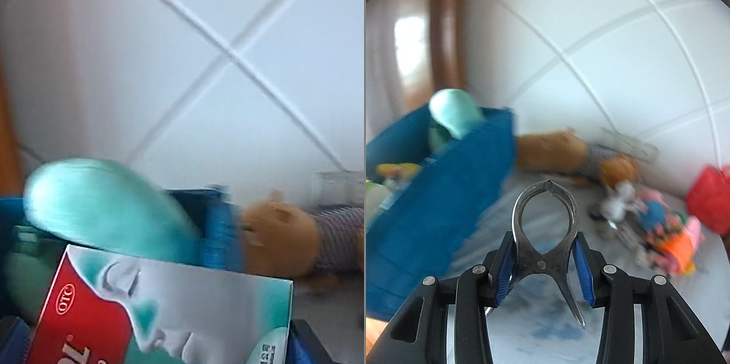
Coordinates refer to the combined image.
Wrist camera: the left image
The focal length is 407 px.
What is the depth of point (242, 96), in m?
0.75
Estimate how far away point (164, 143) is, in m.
0.81
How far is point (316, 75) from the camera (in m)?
0.71
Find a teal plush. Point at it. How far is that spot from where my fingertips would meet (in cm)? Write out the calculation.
Where the fingertips would meet: pixel (147, 322), depth ≈ 13.1 cm
Teal plush: pixel (99, 213), depth ≈ 45.5 cm
Ahead = object depth - fingertip depth = 45.5 - 13.1 = 32.4 cm
Right of the fingertips ≈ -5.5 cm
Down from the fingertips ≈ -3.9 cm
Distance = √(ahead² + right² + down²) = √(32.4² + (-5.5)² + (-3.9)²) = 33.1 cm
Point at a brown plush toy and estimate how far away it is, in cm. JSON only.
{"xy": [291, 232], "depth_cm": 70.1}
